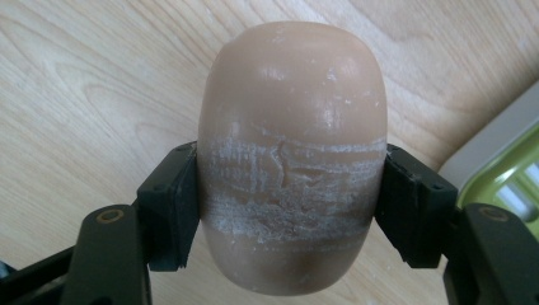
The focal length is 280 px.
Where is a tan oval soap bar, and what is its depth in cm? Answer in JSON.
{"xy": [293, 127], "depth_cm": 6.9}
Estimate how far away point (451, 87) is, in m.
0.139
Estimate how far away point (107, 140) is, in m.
0.146
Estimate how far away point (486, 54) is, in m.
0.134
